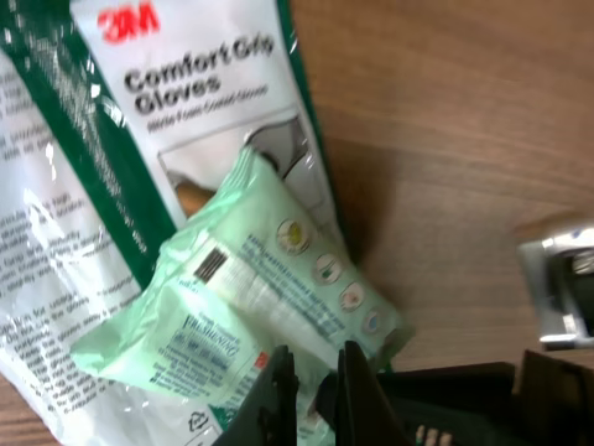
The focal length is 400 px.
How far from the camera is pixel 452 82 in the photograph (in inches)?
7.00

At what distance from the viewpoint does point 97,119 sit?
0.136m

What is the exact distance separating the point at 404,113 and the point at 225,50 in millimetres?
79

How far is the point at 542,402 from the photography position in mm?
128

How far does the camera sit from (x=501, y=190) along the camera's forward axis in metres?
0.205

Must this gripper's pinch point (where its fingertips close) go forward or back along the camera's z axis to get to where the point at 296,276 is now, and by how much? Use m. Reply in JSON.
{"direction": "forward", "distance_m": 0.052}

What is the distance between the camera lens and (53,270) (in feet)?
0.472

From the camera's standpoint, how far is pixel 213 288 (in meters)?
0.136

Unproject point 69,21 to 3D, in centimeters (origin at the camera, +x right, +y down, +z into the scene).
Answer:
(-7.0, -6.2, 12.7)

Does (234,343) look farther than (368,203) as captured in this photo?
No

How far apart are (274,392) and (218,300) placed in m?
0.071

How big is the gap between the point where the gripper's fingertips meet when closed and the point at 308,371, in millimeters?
76

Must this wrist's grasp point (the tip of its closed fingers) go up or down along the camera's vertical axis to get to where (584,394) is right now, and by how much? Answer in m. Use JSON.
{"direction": "down", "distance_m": 0.025}

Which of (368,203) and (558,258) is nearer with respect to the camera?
(558,258)

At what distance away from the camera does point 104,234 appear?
0.480 ft

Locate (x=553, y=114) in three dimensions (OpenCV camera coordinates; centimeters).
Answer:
(13.6, -5.7, 20.4)

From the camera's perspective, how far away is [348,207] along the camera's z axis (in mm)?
177

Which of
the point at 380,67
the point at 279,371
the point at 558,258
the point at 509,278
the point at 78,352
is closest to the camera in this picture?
the point at 279,371

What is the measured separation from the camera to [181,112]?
0.472 ft

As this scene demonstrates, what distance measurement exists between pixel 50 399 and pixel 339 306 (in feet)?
0.380

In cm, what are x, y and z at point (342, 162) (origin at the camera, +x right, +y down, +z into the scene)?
(1.9, -2.5, 17.0)

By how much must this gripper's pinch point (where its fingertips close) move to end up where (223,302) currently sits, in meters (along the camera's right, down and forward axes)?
(-0.029, -0.007, 0.043)

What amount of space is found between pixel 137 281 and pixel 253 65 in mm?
91

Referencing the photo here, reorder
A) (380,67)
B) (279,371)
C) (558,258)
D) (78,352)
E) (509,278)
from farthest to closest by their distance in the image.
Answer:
(509,278), (380,67), (78,352), (558,258), (279,371)

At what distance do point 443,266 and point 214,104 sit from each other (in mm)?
137

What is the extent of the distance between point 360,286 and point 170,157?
0.090 meters
